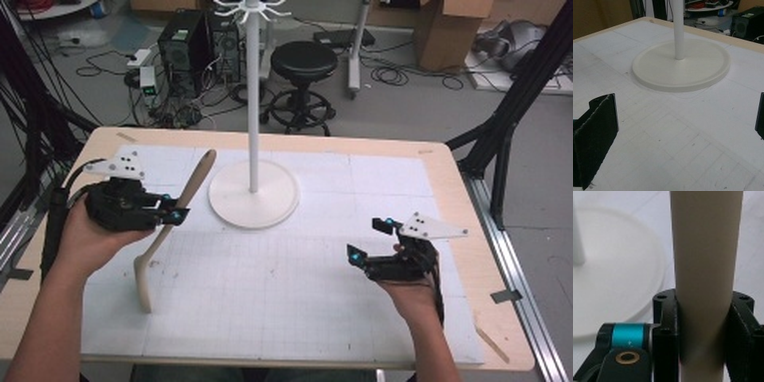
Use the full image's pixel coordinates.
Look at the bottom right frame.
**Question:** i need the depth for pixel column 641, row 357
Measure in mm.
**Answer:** about 70 mm

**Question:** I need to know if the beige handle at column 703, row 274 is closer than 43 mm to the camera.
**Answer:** nope

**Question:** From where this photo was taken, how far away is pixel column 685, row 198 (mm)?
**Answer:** about 72 mm

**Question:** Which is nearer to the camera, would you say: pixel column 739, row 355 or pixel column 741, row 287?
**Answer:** pixel column 739, row 355

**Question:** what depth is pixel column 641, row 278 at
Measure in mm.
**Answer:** about 334 mm

